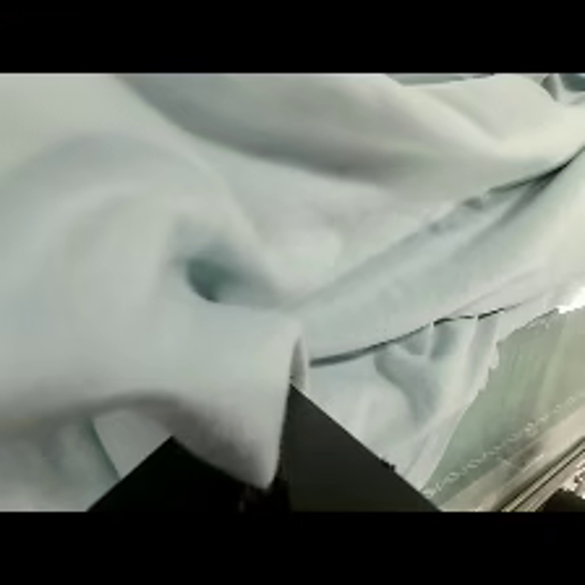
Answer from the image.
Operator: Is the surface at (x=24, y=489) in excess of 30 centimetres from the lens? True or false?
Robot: False.
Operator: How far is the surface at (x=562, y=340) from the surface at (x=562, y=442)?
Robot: About 15.4 centimetres.
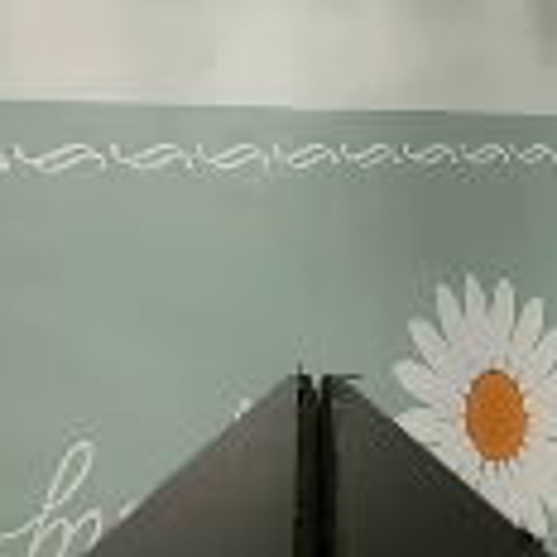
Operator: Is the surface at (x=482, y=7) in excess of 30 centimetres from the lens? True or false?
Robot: True.
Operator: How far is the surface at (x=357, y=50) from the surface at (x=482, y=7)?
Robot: About 8.8 centimetres.
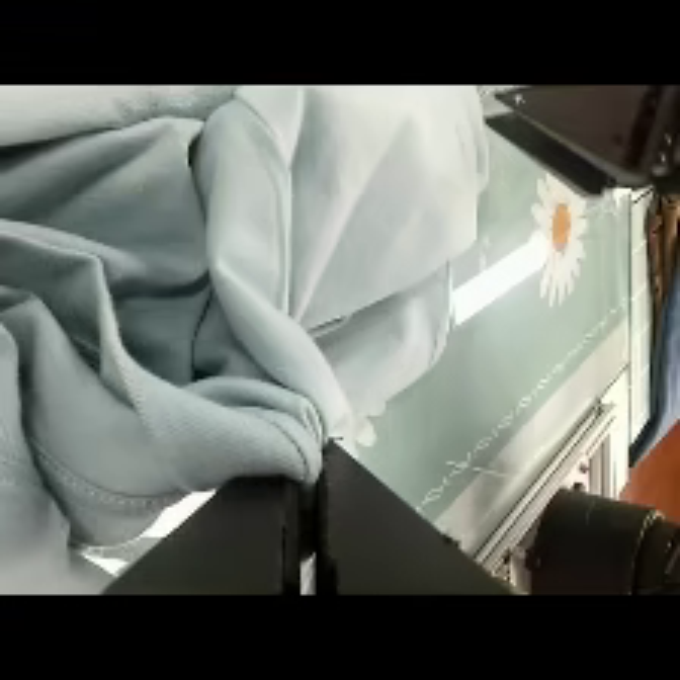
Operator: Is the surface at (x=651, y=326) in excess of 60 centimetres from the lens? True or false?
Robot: True.
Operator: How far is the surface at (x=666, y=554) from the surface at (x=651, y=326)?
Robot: About 39.8 centimetres.
